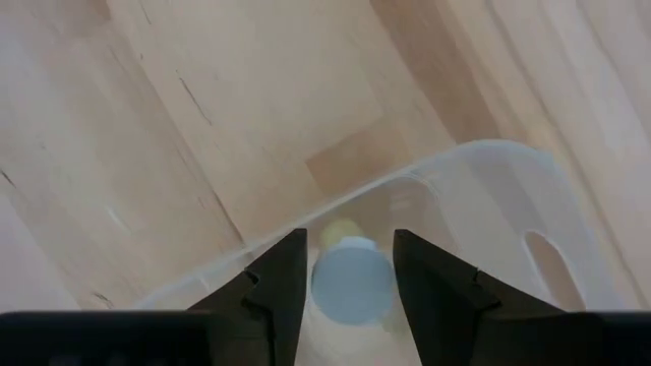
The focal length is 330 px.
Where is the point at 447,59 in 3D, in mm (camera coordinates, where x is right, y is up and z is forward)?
(59, 61, 159)

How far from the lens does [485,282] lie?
0.228 feet

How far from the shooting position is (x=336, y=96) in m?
0.16

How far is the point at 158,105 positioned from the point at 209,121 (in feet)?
0.09

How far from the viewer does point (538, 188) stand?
164mm

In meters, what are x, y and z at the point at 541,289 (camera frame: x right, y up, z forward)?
(0.111, -0.054, 0.168)

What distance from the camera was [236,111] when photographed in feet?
0.53

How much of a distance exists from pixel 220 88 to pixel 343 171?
72 millimetres

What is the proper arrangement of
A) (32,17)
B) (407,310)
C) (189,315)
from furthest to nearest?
(32,17) → (407,310) → (189,315)

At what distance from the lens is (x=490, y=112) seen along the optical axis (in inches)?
6.34

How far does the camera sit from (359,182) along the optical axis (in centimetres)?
16.3

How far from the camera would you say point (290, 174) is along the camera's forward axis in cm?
16.2

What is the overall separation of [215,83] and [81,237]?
10.2 cm

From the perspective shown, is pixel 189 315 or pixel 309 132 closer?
pixel 189 315

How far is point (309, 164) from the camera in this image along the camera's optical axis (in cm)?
16.2

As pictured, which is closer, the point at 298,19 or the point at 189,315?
the point at 189,315

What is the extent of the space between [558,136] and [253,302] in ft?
0.56

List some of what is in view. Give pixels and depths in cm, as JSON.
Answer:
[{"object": "white-capped bottle", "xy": [350, 287], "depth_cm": 9.7}]
